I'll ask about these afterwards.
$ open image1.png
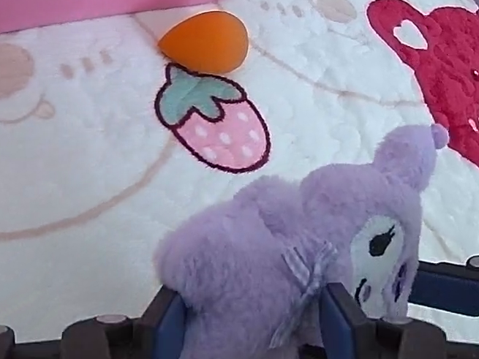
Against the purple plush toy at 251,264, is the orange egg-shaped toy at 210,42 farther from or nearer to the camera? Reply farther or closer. farther
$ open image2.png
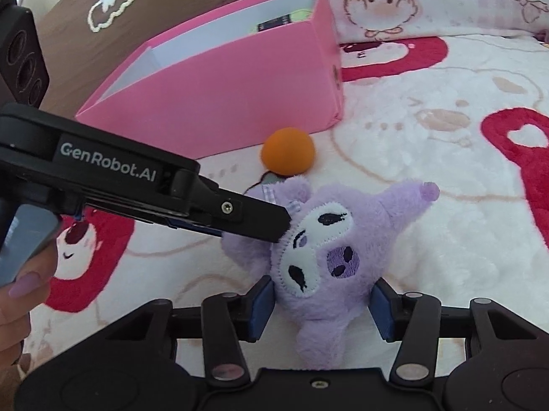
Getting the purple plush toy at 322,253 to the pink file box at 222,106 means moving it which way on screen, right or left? left
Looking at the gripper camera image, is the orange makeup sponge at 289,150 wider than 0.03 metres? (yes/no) Yes
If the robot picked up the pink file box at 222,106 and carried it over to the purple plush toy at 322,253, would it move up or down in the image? down
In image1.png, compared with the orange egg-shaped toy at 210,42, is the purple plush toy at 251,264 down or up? down
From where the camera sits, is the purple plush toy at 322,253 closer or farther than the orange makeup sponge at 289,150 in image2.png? closer
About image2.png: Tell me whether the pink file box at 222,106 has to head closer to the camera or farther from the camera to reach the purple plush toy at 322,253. closer
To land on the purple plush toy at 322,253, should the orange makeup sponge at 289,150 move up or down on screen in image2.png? down
